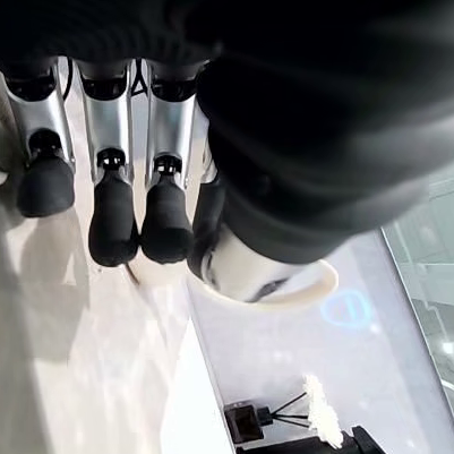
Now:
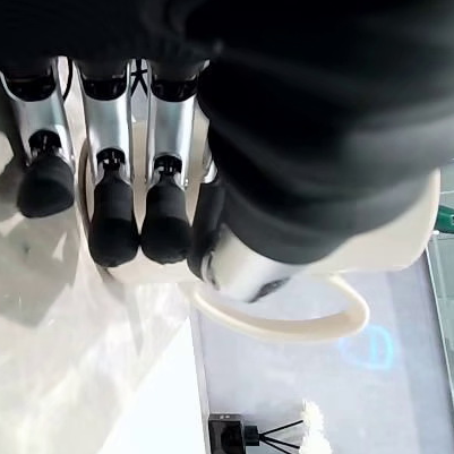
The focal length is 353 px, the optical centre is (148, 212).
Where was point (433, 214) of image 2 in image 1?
hidden
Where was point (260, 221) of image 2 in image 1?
on the gripper
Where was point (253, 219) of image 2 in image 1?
on the gripper
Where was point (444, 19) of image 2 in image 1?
on the gripper
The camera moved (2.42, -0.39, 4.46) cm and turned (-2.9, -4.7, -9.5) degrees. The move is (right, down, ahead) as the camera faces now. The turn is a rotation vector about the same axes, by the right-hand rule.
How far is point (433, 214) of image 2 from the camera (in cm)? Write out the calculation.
Same point in image 1: hidden, so can't triangulate
Depth ≈ 14.8 cm
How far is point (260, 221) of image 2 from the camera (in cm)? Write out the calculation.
Same point in image 1: it moves with the camera, so can't triangulate
Depth ≈ 7.5 cm
